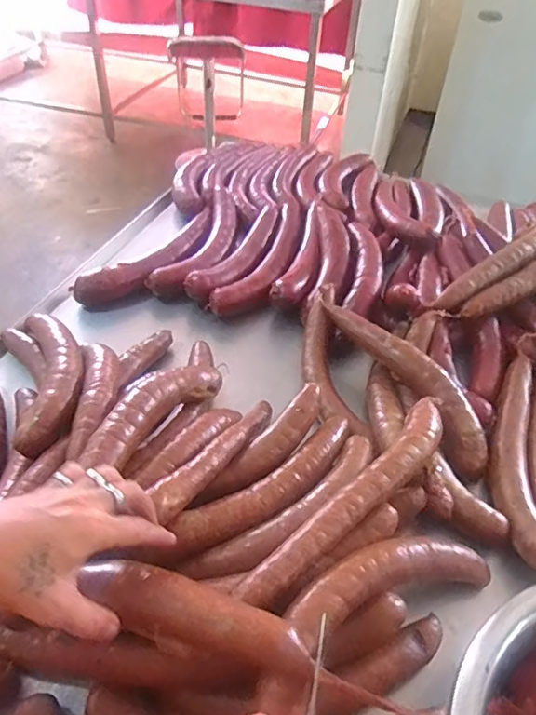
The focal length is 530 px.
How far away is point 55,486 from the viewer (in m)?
0.383

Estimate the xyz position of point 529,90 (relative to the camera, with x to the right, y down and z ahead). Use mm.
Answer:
(1153, -1178, 2351)

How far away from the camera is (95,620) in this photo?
34.6 centimetres

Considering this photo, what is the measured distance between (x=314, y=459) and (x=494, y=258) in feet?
1.345

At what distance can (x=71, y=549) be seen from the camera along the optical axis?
0.337m

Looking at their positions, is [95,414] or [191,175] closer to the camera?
[95,414]

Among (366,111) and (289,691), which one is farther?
(366,111)

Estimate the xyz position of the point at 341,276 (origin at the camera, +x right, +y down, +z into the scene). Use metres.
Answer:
(0.108, -0.119, 0.785)

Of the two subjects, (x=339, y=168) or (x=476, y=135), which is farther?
(x=476, y=135)

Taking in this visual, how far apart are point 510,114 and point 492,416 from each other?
7.608 ft

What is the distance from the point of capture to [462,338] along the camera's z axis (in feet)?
2.419

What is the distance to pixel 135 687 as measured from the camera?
396 millimetres

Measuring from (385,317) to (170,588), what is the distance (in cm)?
48.5

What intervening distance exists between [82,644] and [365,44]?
190.1 cm

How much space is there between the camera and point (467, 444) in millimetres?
581

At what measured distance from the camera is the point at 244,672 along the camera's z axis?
1.317ft

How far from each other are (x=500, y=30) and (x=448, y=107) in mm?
355

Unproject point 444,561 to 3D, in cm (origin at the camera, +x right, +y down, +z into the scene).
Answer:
(15.3, 17.7, 46.1)

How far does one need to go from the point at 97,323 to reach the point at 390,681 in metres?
0.591

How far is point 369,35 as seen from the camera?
1740 mm

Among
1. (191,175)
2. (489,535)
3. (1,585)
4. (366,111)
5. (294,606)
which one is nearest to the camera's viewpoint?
(1,585)

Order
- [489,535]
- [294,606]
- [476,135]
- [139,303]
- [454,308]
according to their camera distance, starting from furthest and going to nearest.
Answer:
[476,135] > [139,303] > [454,308] > [489,535] > [294,606]

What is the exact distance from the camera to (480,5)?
2211 mm
